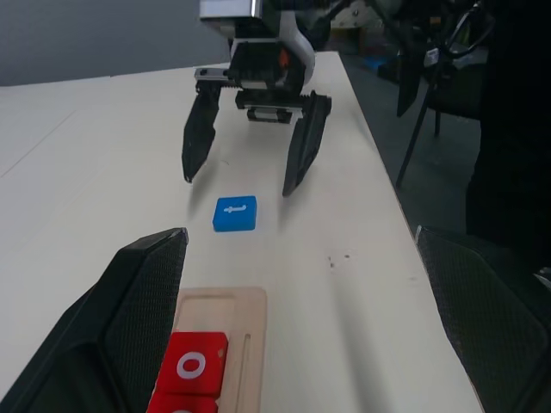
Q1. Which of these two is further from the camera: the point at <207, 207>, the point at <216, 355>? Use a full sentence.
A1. Of the point at <207, 207> and the point at <216, 355>, the one sitting further away is the point at <207, 207>.

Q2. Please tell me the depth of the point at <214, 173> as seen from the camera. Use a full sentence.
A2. The distance between the lens and the point at <214, 173> is 31.4cm.

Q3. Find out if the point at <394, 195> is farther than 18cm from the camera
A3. Yes.

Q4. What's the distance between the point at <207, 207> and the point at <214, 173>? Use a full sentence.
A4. A straight line from the point at <207, 207> to the point at <214, 173> would be 5.1cm long.

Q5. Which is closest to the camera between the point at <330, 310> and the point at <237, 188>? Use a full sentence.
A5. Between the point at <330, 310> and the point at <237, 188>, the one that comes first in depth is the point at <330, 310>.

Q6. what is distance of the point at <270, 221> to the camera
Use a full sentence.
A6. The range from the camera to the point at <270, 221> is 25.7cm.

